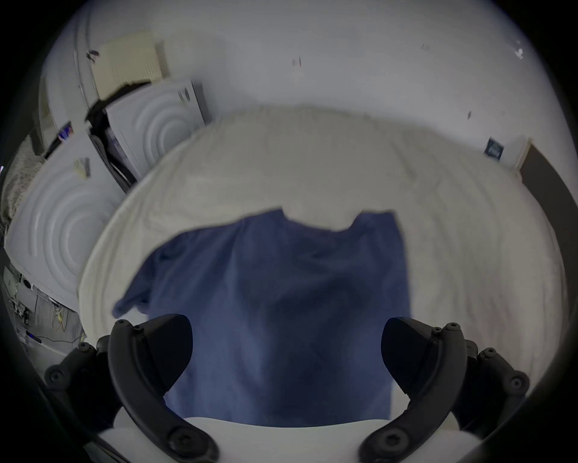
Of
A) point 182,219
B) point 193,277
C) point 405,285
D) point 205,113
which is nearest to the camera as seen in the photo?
point 405,285

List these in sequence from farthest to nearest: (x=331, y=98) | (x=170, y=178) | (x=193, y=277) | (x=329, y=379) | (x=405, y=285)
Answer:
(x=331, y=98), (x=170, y=178), (x=193, y=277), (x=405, y=285), (x=329, y=379)

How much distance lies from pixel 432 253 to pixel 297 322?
0.788 ft

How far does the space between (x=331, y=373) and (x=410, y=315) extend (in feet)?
0.418

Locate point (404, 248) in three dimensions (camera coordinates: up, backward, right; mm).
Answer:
(-24, -224, 176)

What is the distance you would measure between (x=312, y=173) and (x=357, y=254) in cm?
20.5

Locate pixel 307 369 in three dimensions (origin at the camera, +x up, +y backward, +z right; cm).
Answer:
(-14.2, -14.0, 1.9)

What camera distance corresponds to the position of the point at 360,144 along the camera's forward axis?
0.426 meters

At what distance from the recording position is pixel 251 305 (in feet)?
0.632

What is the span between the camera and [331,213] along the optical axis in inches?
11.01

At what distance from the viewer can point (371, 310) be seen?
0.587 ft

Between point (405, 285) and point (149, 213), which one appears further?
point (149, 213)

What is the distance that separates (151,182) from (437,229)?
0.747 m

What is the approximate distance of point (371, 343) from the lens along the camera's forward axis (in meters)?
0.156

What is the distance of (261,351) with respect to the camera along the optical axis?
151 mm

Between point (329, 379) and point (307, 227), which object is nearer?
point (329, 379)

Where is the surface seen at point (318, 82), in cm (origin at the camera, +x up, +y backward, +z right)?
(76.5, -64.9, 15.2)

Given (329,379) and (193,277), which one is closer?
(329,379)

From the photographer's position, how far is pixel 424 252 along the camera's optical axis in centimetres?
22.1

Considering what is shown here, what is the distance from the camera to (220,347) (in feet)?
0.571

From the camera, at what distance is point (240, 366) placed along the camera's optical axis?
0.504ft

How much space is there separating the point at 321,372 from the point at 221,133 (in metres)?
0.733

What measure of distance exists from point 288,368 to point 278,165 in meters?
0.376
